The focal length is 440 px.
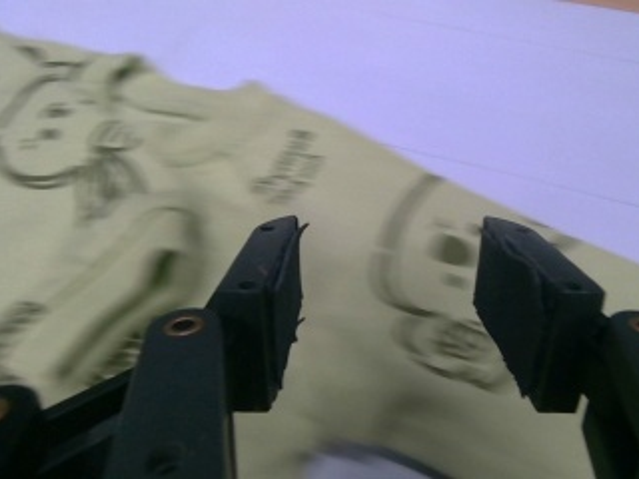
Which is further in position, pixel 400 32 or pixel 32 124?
pixel 400 32

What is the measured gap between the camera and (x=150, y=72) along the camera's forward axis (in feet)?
0.70

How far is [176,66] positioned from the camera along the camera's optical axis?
22.5cm

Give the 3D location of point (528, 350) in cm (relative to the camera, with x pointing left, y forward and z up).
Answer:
(-3.9, 7.8, -2.1)

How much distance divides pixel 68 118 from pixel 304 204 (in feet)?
0.37

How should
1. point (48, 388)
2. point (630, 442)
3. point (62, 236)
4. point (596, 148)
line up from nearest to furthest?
point (630, 442) → point (48, 388) → point (62, 236) → point (596, 148)

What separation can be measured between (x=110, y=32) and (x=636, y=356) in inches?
10.84

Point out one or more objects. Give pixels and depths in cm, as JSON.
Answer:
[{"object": "blurred cloth", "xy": [80, 248], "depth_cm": 15.8}]

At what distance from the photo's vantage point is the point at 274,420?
0.401ft

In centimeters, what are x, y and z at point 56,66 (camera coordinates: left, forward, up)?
(12.0, 20.9, 7.9)

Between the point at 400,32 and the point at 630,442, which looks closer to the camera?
the point at 630,442

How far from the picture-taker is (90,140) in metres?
0.19

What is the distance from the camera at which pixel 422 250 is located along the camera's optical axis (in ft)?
0.50

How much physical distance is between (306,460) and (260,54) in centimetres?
19.3

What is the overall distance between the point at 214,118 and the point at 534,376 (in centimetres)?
15.9

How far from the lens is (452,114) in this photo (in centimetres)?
19.8

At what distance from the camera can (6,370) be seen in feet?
0.45

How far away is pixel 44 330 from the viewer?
14.2 centimetres
